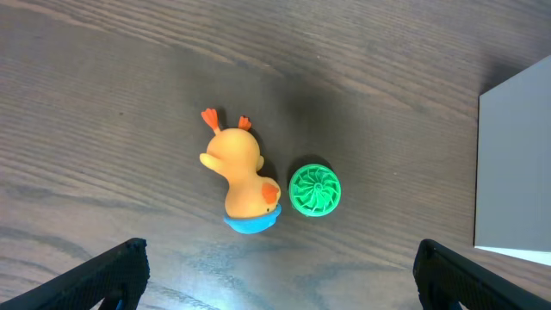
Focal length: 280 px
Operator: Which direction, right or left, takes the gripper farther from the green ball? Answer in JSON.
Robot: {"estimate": "left"}
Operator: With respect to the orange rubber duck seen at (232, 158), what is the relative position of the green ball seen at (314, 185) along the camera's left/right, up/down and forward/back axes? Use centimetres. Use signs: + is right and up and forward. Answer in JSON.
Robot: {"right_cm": 7.6, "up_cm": -2.7, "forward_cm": 1.3}
